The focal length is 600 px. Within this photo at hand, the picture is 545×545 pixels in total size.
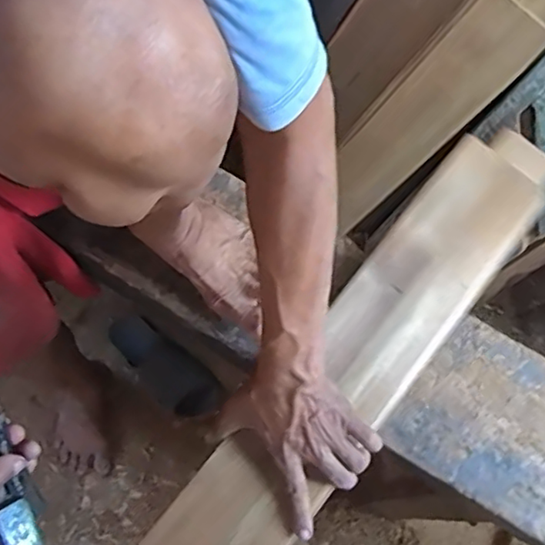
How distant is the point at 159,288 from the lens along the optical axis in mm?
678

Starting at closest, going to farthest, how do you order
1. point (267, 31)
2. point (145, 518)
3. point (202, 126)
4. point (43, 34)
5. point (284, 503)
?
point (43, 34), point (202, 126), point (267, 31), point (284, 503), point (145, 518)

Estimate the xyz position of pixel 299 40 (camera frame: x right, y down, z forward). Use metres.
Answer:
(0.016, -0.135, 0.360)

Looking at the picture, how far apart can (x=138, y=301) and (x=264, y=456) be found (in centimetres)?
75.7

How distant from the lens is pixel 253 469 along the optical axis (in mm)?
597

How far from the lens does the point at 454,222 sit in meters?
0.689

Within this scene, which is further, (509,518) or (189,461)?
(189,461)

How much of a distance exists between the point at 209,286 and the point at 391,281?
0.201 m

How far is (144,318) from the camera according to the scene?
127.5cm

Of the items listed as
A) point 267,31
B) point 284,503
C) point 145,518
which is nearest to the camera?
point 267,31

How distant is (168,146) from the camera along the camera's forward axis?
11.36 inches

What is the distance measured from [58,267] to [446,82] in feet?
1.810

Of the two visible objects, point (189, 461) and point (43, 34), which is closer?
point (43, 34)

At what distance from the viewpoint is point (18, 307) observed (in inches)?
27.07

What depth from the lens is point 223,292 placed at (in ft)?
2.113

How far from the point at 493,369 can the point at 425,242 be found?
0.540 feet

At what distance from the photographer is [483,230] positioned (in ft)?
2.257

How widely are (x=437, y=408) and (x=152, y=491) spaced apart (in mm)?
747

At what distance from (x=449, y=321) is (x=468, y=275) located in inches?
2.20

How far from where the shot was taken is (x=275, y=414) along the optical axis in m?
0.559

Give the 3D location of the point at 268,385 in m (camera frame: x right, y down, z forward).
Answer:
(-0.004, 0.103, 0.545)

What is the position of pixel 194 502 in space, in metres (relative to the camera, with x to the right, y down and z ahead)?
(-0.077, 0.227, 0.586)
